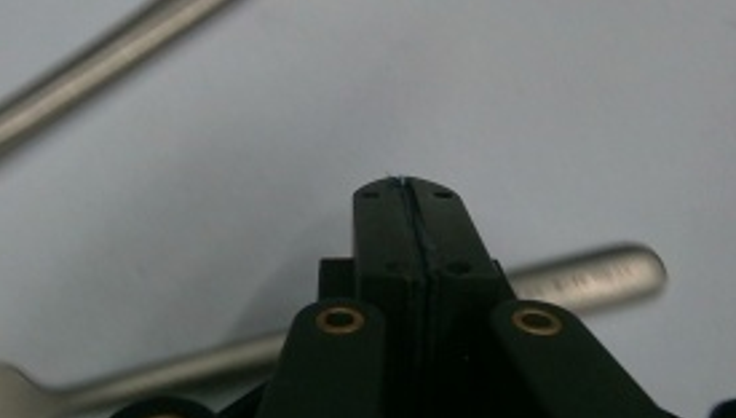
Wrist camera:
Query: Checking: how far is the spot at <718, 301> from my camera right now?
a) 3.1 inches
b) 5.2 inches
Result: b)
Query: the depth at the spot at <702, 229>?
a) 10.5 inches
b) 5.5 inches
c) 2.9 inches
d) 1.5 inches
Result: b)
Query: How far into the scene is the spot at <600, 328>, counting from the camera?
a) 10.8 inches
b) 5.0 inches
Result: b)
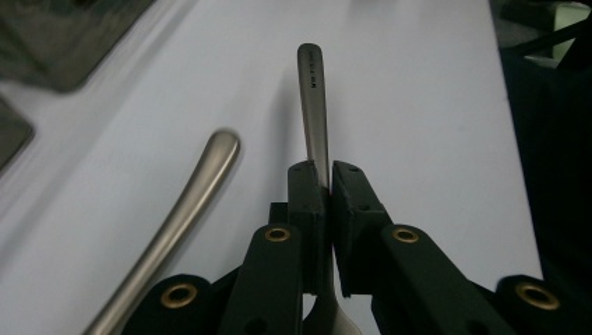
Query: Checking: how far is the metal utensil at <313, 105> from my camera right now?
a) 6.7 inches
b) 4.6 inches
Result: b)
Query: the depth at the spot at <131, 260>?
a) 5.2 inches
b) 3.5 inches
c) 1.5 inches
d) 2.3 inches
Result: a)
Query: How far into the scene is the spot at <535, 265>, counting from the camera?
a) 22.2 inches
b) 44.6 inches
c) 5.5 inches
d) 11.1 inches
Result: c)
